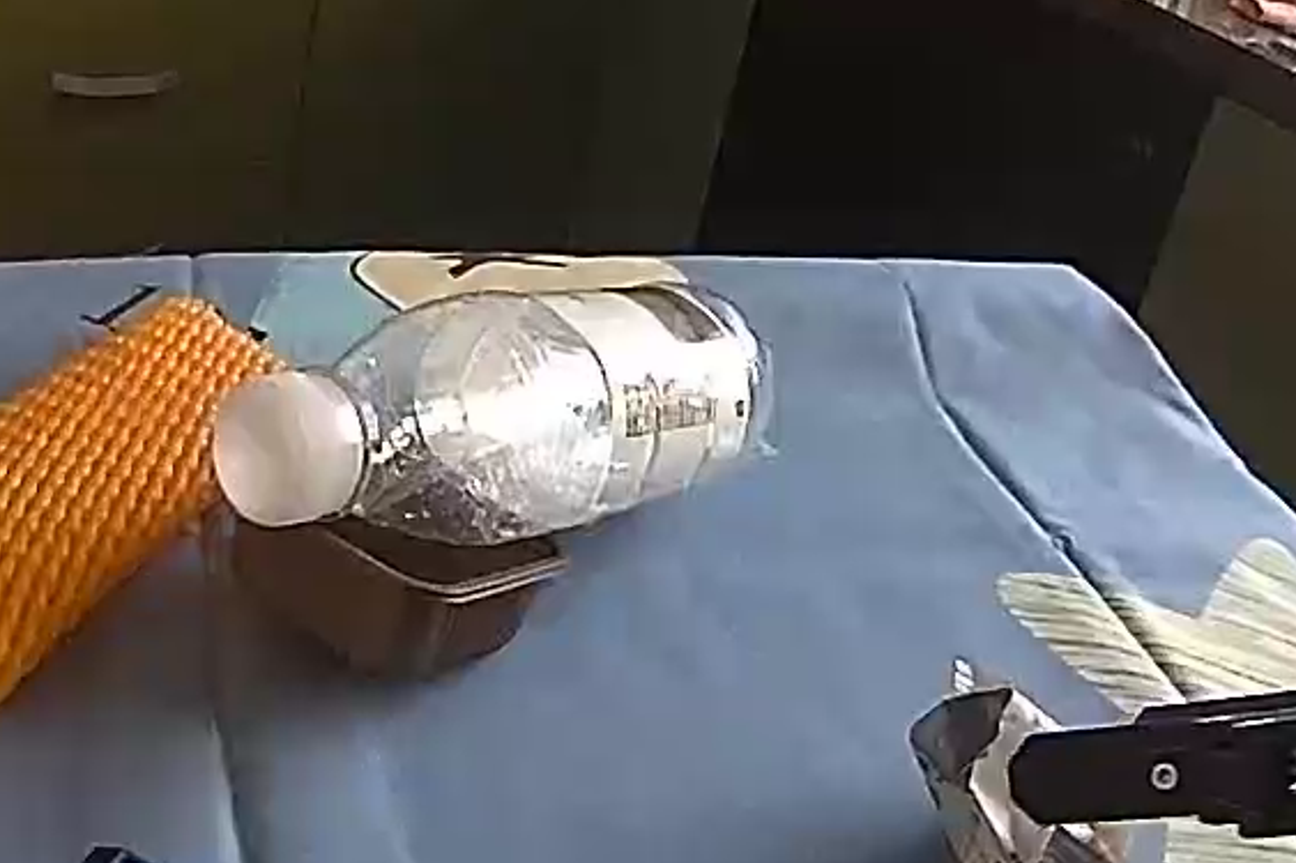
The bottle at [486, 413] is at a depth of 33 cm.
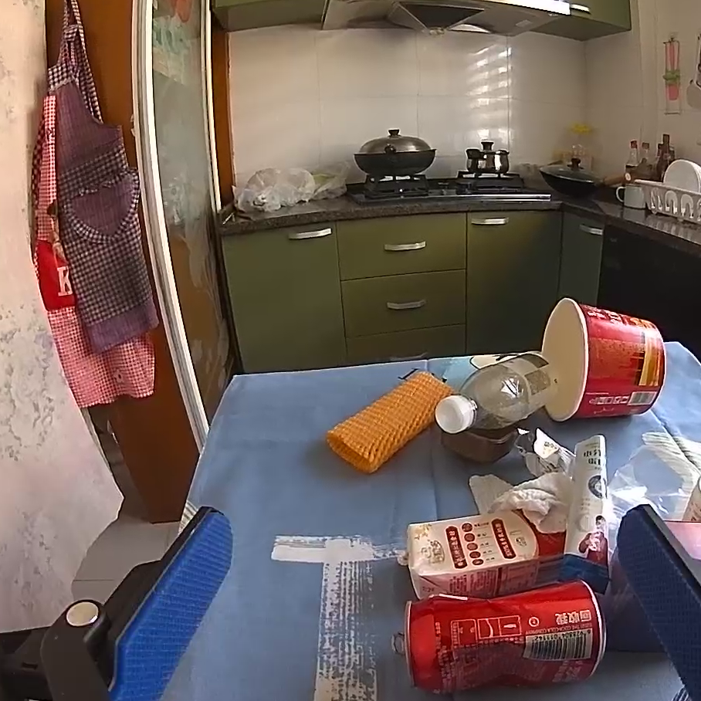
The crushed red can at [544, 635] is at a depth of 22 cm.
